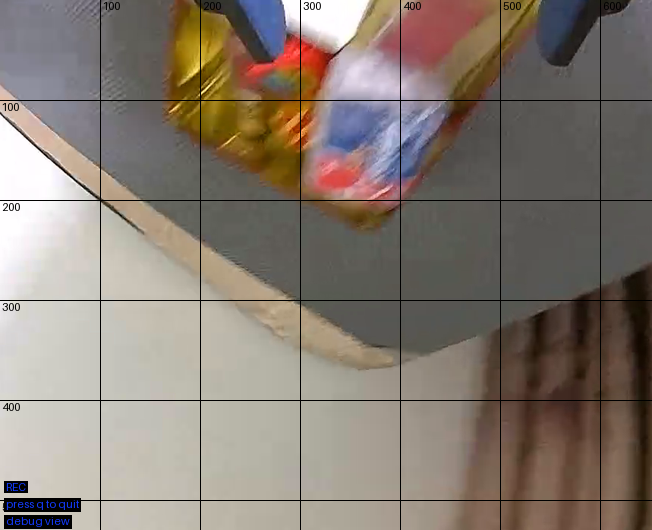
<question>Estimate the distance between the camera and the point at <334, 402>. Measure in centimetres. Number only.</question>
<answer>63.0</answer>
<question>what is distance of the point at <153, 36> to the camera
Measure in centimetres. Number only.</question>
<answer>35.2</answer>
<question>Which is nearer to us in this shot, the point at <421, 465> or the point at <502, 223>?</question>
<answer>point at <502, 223></answer>
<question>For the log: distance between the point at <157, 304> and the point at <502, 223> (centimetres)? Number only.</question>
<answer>43.4</answer>
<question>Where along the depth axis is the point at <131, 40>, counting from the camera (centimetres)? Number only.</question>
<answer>36.7</answer>
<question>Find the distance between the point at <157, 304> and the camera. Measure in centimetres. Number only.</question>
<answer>57.8</answer>
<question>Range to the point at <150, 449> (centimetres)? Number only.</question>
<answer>49.9</answer>
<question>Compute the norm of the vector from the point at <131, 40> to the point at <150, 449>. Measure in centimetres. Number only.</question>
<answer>43.9</answer>
